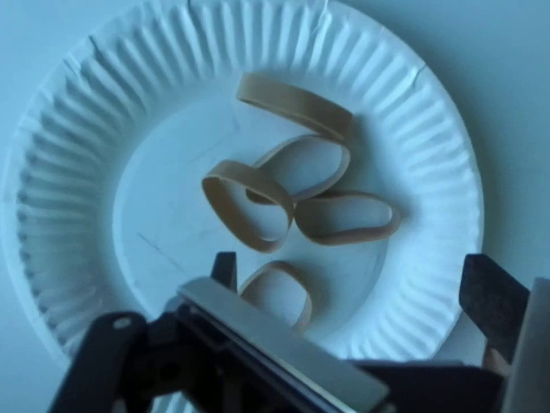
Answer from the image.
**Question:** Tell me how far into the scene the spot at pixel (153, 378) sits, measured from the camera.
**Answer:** The camera is 10.7 cm from the spot at pixel (153, 378).

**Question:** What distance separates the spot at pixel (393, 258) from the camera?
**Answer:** It's 22.7 cm away.

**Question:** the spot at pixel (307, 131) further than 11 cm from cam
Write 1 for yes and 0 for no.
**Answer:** 1

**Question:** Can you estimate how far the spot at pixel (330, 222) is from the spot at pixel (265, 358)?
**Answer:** 14.1 cm

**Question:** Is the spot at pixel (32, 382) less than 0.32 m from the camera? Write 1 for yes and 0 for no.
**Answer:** 1

